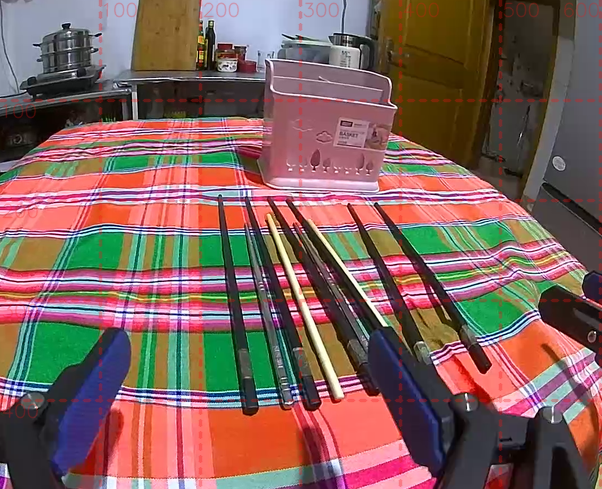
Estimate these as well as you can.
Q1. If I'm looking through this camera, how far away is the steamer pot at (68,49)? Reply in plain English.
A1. Its depth is about 37.7 inches.

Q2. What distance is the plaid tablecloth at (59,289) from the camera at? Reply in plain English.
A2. It's about 7.6 inches away.

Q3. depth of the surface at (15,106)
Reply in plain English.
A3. About 34.4 inches.

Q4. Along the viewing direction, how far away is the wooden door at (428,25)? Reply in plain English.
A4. The camera is 56.9 inches from the wooden door at (428,25).

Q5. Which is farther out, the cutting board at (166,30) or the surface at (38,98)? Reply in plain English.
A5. The cutting board at (166,30) is further away.

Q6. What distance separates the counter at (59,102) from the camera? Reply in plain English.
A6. 36.7 inches.

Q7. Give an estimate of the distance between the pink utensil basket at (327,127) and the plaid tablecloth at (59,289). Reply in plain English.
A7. The distance is about 11.9 inches.

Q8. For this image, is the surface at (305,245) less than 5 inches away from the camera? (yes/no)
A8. no

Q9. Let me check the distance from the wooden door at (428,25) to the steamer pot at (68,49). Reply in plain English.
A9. ~68.7 inches

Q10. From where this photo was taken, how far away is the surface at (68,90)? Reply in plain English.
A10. Maybe 38.6 inches.

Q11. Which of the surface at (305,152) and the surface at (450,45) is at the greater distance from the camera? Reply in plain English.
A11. The surface at (450,45) is deeper.

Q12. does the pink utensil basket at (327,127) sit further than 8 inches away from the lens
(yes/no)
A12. yes

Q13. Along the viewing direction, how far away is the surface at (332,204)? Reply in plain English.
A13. That's 14.3 inches.

